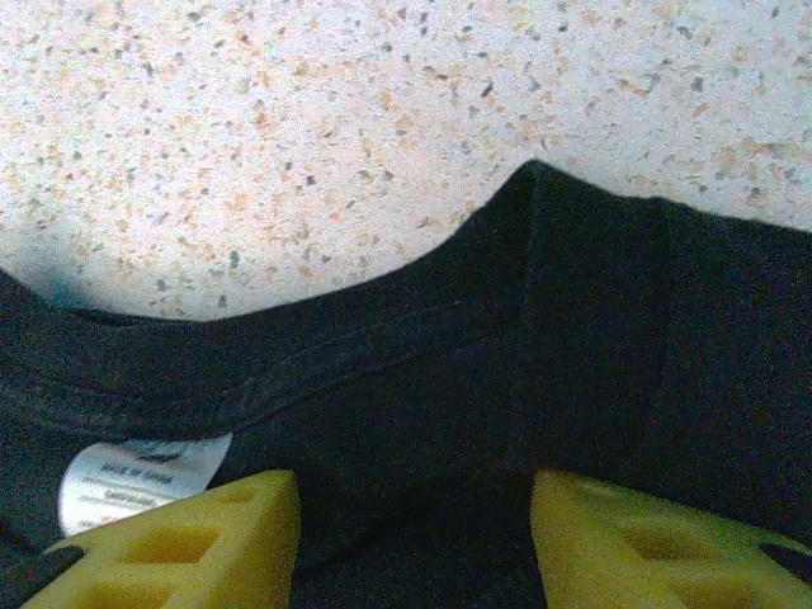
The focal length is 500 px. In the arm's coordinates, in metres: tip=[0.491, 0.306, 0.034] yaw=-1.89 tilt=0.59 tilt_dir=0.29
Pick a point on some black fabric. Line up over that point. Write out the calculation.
Black fabric: at (410, 443)
Spot straight below the gripper: (415, 494)
Offset right in the picture: about 0.000 m
Offset up in the picture: about 0.009 m
Picture right, in the arm's axes = (cos(yaw), sin(yaw)) = (cos(-1.89), sin(-1.89)) = (-0.314, -0.949)
Picture up, in the arm's axes = (-sin(yaw), cos(yaw)) = (0.949, -0.314)
Move = offset right * picture right + offset up * picture up = 0.000 * (-0.314, -0.949) + 0.009 * (0.949, -0.314) = (0.009, -0.003) m
New position = tip + move = (0.491, 0.306) + (0.009, -0.003) = (0.500, 0.303) m
Distance to move = sqrt(0.009^2 + (-0.003)^2) = 0.009 m
Lined up already (within 0.02 m)? 0.009 < 0.02, so yes
